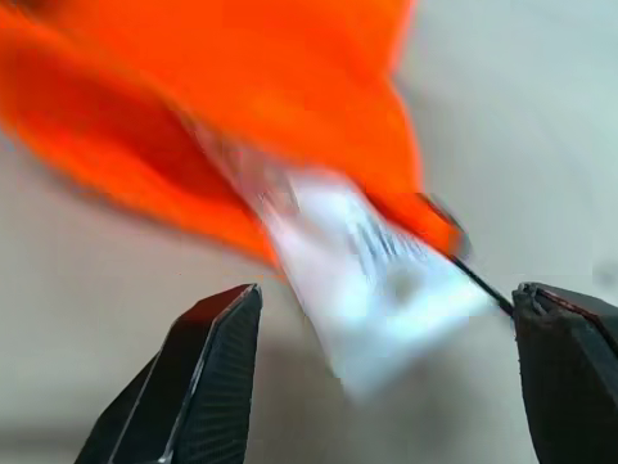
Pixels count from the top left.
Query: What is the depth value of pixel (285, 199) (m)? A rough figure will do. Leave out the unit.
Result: 0.15
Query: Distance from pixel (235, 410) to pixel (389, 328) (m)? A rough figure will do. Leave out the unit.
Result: 0.07
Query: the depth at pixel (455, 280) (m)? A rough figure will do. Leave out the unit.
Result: 0.15
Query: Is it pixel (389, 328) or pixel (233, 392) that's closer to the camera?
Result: pixel (233, 392)
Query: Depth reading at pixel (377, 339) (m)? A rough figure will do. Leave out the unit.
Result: 0.14
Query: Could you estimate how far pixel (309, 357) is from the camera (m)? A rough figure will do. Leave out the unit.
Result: 0.13
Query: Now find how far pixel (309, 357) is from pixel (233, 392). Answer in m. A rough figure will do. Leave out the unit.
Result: 0.05
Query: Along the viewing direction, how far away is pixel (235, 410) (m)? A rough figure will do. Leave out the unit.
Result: 0.08
